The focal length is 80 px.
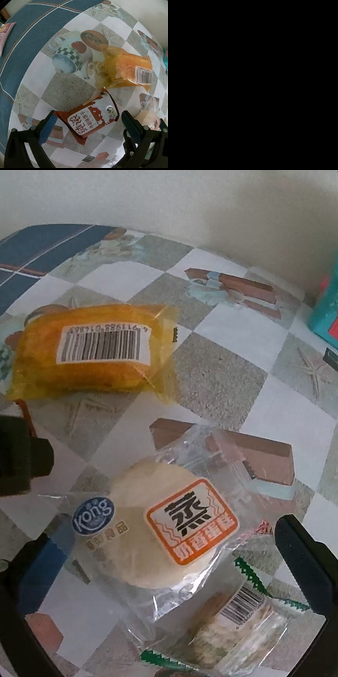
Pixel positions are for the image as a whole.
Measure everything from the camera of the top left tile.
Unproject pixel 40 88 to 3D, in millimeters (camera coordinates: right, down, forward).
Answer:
(-70, 6, 113)

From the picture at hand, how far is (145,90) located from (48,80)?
0.629 feet

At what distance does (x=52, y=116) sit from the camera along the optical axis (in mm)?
90

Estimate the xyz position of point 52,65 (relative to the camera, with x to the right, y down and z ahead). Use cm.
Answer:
(-5.1, -3.0, 11.7)

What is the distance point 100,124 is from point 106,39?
0.475 feet

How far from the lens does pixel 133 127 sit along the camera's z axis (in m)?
0.066

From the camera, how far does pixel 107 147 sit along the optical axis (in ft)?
0.396

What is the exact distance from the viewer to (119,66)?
0.087 meters

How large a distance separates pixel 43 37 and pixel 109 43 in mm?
125

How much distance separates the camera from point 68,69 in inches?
4.71

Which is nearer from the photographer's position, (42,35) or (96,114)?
(96,114)

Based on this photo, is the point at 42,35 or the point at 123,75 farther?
the point at 42,35

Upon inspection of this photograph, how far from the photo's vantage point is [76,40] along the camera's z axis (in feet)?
0.403

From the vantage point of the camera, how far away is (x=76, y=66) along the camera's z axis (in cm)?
12.1

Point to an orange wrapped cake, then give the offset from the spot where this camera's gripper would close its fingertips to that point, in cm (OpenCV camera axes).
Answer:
(126,71), offset (4.5, -5.9, -4.1)

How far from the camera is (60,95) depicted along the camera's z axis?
0.382 ft

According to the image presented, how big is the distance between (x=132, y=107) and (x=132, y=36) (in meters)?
0.164
